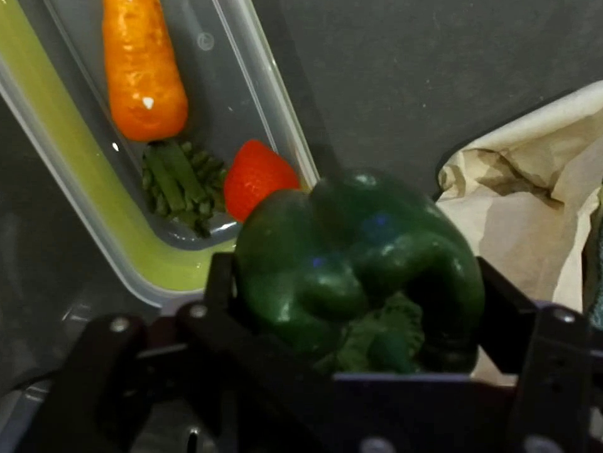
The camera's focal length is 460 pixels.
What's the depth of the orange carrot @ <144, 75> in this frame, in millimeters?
It's 218 millimeters away.
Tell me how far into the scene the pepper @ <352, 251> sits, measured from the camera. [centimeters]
About 13 centimeters from the camera.
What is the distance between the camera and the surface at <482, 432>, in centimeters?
Roughly 9 centimeters from the viewpoint.
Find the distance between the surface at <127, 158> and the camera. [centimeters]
Close to 27 centimeters.
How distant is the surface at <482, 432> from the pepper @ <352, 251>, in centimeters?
I'd say 6 centimeters.
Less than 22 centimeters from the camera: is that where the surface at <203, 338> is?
Yes.
